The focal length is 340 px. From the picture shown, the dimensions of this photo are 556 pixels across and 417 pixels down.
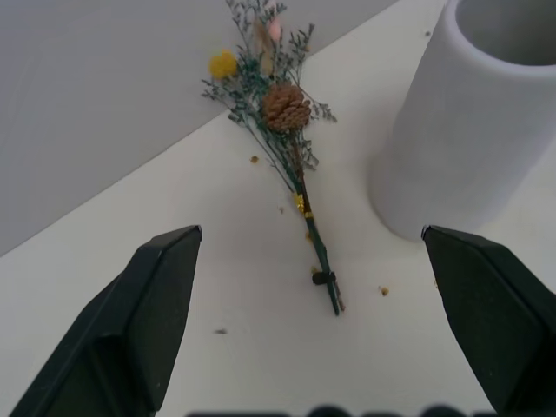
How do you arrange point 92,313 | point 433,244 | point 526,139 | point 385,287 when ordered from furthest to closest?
point 385,287, point 526,139, point 433,244, point 92,313

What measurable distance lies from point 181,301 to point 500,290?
7.1 cm

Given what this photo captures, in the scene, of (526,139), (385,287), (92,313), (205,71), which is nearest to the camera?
(92,313)

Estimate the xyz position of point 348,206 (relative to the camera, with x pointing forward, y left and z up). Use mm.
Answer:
(260, -53, 2)

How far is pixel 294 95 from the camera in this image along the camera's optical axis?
26.2 centimetres

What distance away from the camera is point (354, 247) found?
0.812ft

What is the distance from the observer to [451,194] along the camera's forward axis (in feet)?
0.621

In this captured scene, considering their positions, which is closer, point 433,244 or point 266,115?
point 433,244

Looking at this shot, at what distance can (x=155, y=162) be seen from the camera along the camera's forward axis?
0.302 meters

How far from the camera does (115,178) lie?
0.306 meters

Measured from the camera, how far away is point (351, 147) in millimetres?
278

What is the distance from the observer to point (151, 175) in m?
0.299

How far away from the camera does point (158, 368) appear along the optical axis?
7.0cm

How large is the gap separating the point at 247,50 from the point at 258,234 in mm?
169

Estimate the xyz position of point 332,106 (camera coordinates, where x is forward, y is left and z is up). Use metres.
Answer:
(0.294, -0.046, 0.088)

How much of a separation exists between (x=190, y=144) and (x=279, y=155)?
0.083 metres

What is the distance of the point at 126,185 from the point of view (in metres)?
0.299

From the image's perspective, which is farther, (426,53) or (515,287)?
(426,53)

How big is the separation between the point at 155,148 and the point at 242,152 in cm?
8.5

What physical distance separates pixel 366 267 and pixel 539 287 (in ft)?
0.579

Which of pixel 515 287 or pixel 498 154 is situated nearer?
pixel 515 287

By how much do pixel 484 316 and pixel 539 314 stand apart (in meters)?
0.015

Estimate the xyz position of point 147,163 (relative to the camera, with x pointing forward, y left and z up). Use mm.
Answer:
(303, 117, 40)
